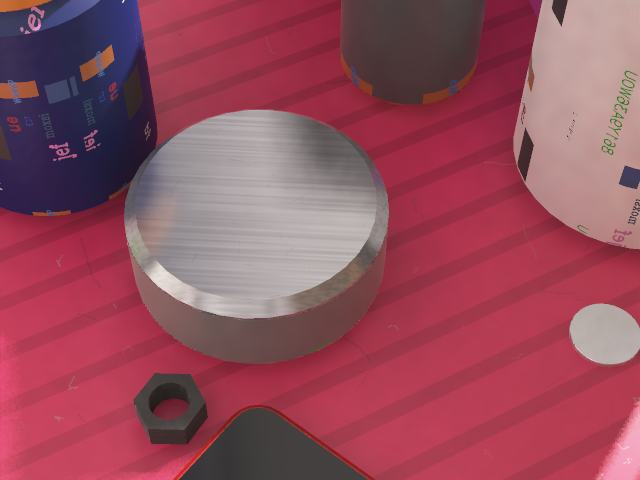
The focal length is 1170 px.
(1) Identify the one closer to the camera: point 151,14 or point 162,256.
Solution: Point 162,256
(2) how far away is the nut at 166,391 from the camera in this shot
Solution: 36.4 cm
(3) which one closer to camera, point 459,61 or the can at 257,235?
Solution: The can at 257,235
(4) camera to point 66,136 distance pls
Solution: 37.4 cm
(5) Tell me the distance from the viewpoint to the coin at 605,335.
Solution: 38.1 cm
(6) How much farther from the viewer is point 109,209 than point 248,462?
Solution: 6.6 cm
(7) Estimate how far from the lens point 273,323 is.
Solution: 35.3 cm
